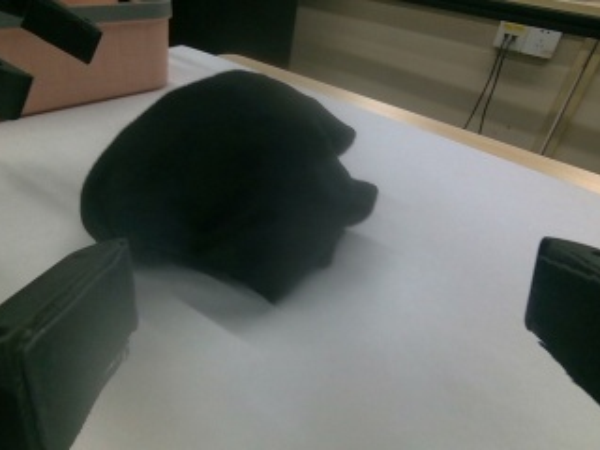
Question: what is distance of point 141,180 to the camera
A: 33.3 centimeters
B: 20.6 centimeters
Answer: B

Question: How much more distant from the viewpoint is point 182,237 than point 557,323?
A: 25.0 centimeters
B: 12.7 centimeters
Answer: B

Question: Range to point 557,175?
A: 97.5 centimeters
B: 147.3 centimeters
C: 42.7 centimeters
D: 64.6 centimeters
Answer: C

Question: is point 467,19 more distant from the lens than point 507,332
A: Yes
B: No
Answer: A

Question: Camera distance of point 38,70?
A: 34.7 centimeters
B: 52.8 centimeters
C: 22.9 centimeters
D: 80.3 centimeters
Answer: A

